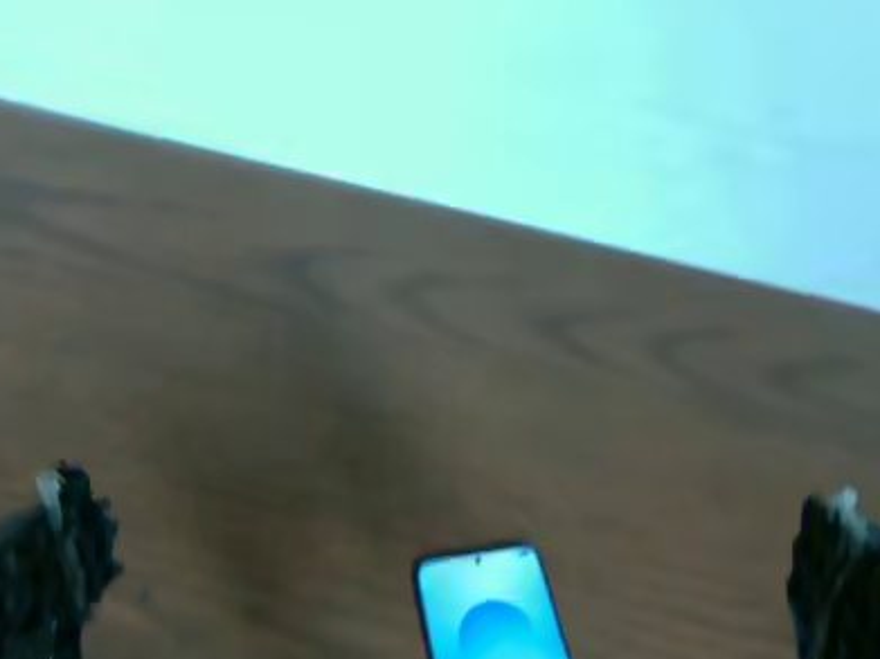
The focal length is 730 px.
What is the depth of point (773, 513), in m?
0.495
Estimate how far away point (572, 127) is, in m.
0.545
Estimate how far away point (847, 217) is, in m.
0.598
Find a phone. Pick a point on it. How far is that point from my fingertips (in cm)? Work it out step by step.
Where the fingertips would meet: pixel (449, 547), depth: about 9.5 cm
Phone: pixel (498, 648), depth: about 38.1 cm
Forward = object depth - fingertip depth = 38.1 - 9.5 = 28.6 cm
Right of the fingertips: about 2.3 cm
Down from the fingertips: about 15.5 cm
Straight-line distance = sqrt(forward^2 + right^2 + down^2) = sqrt(28.6^2 + 2.3^2 + 15.5^2) = 32.6 cm
